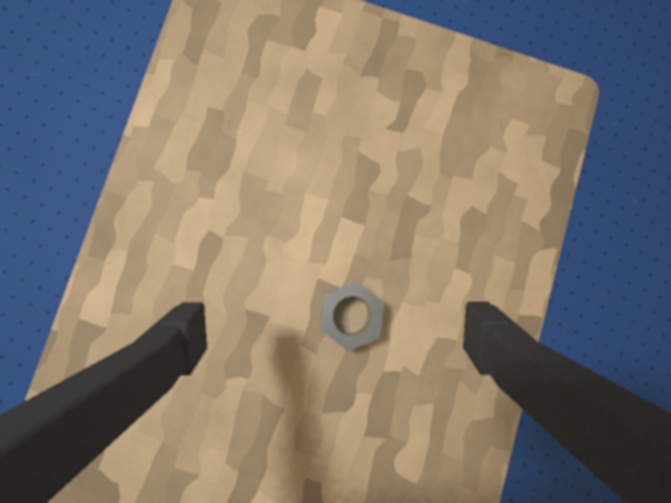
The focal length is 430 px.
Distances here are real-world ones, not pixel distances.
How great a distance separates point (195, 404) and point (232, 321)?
4.8 cm

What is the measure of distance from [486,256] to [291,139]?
5.25 inches

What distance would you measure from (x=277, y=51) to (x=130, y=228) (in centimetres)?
13.3

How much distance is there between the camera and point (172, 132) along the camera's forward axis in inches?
9.74

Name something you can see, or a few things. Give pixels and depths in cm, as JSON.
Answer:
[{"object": "nut", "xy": [370, 322], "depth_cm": 23.0}]

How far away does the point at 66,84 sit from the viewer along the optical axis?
24.7 centimetres

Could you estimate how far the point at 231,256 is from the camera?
0.24 metres

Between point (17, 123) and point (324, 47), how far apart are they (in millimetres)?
180

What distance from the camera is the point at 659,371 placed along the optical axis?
25.7 centimetres

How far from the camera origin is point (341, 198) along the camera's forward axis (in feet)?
0.82

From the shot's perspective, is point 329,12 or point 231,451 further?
point 329,12

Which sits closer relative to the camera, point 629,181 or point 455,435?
point 455,435

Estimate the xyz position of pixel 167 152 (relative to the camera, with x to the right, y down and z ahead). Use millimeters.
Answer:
(-96, -56, 246)

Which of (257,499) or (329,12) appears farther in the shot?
(329,12)

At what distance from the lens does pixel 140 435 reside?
0.760 feet

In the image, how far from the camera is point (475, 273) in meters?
0.25

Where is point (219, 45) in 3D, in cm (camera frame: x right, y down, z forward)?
(-6.8, -12.1, 25.4)

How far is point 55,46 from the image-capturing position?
9.78 inches
